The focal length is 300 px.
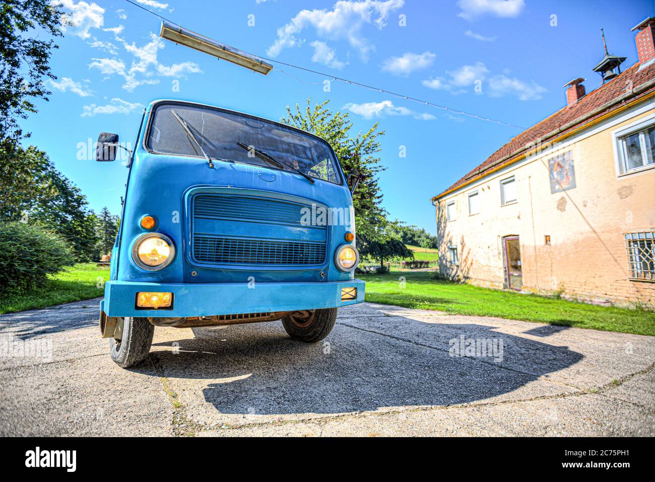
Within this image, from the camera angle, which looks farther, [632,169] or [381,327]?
[632,169]

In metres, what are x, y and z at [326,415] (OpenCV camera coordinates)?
(0.00, 1.07, 1.82)

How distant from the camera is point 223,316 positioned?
2.29 m

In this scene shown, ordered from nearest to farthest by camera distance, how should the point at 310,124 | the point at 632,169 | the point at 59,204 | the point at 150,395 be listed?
the point at 150,395, the point at 632,169, the point at 310,124, the point at 59,204

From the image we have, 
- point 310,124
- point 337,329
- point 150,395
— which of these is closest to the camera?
point 150,395

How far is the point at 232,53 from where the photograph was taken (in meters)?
5.86

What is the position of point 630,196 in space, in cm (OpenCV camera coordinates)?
(807, -119, 792)

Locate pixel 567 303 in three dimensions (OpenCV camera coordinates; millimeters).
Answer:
(7347, 1924, 9117)

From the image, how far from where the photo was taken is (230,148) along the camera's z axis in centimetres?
272

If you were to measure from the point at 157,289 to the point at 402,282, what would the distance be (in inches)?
595

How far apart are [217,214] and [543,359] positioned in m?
3.47

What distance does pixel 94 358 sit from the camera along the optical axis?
2.82 m

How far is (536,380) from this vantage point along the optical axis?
8.09 ft

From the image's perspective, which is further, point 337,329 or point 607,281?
point 607,281

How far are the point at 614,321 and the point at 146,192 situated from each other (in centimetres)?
801

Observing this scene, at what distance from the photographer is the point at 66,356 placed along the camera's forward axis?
2879mm

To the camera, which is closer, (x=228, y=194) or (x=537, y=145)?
(x=228, y=194)

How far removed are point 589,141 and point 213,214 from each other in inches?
457

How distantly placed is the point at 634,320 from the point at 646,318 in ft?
2.32

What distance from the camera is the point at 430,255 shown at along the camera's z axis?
52.1m

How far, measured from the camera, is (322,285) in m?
2.41

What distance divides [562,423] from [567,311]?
7096 mm

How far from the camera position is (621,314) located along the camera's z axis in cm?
709
